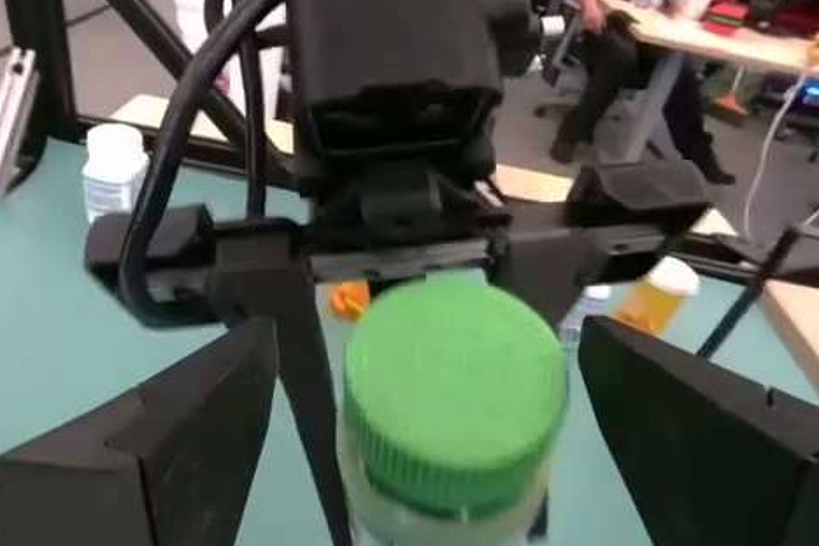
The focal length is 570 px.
Working rightmost-first in the camera view, which should be grasped before the other, the green cap seen at (458, 378) or the bottle seen at (114, 167)?
A) the green cap B) the bottle
A) the green cap

If the bottle seen at (114, 167) slid a bit rightward in the camera's view, would the room between it and the gripper become smaller or larger?
A) larger B) smaller
B) smaller

Would it be incorrect to say the green cap seen at (458, 378) sits farther from the lens than the bottle seen at (114, 167)?
A) yes B) no
A) yes

